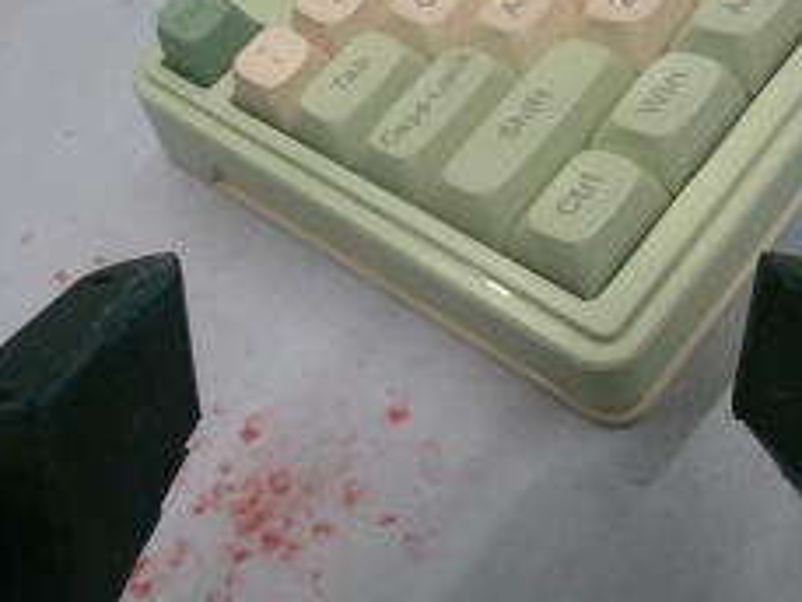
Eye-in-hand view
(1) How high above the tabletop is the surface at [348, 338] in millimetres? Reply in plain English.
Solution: Its height is 0 millimeters.
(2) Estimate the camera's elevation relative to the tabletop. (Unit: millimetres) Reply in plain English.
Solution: It's 127 millimeters up.
